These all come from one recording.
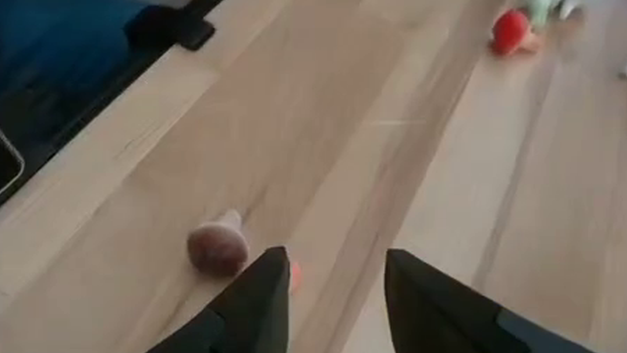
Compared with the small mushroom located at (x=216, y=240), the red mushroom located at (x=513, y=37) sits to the right in the photo.
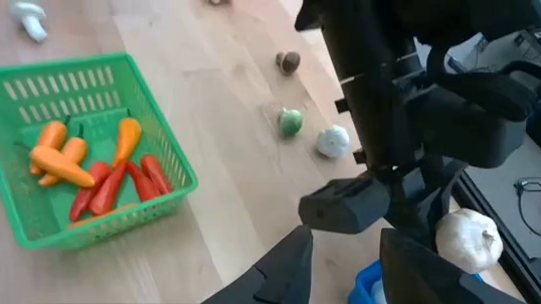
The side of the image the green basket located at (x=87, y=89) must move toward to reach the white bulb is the right.
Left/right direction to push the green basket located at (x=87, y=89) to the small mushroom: right.
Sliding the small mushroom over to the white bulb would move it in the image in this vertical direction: down.
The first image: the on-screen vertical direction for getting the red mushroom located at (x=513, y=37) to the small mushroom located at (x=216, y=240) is down
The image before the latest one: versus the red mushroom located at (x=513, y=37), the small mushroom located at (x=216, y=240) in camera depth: closer
